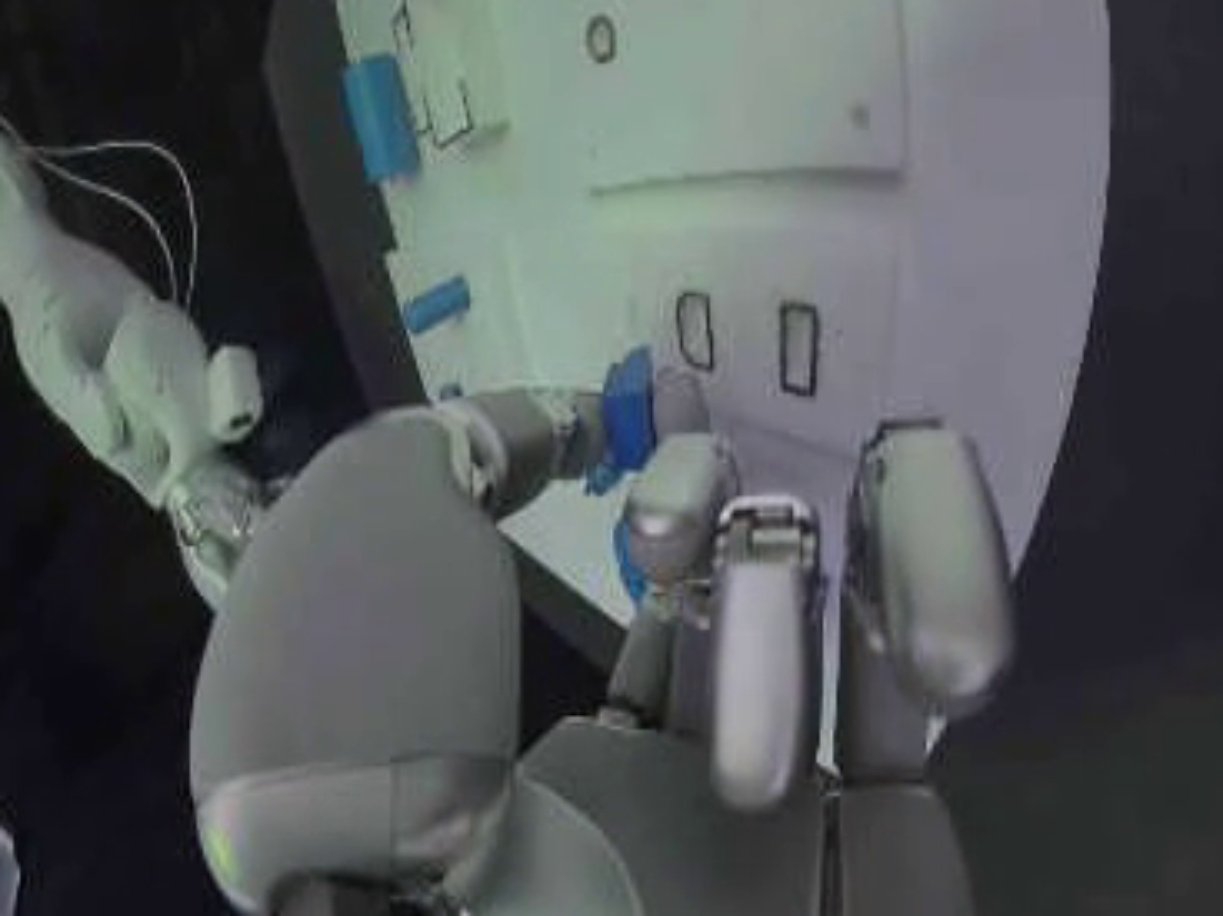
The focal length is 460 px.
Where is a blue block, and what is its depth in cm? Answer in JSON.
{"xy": [374, 88], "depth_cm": 22.4}
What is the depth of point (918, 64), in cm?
7.4
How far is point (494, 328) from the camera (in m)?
0.264
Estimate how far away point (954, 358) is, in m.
0.097
